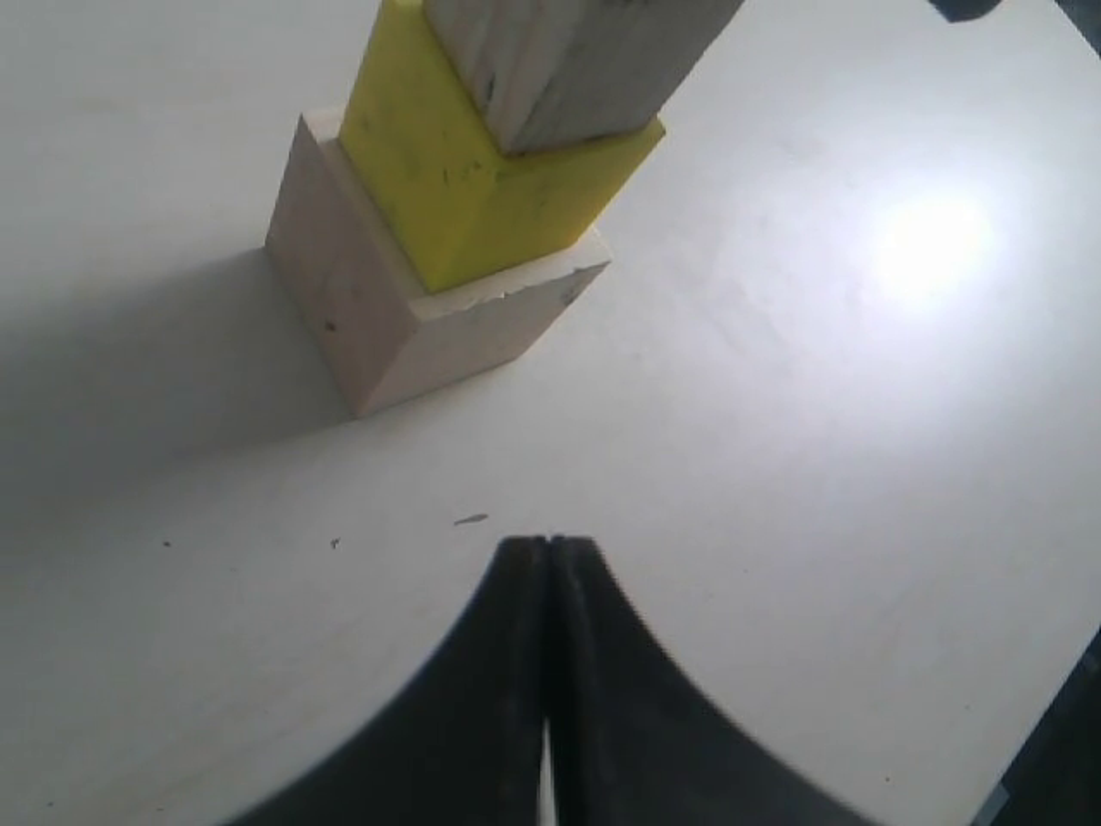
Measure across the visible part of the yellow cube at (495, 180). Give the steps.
Actual size ≈ 8.1 cm
Edge pixels: (348, 107), (588, 226)
Size in the image = sqrt((588 - 348)^2 + (226 - 107)^2) = 268 px
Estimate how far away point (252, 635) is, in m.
0.269
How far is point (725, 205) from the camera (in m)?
0.456
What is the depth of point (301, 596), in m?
0.280
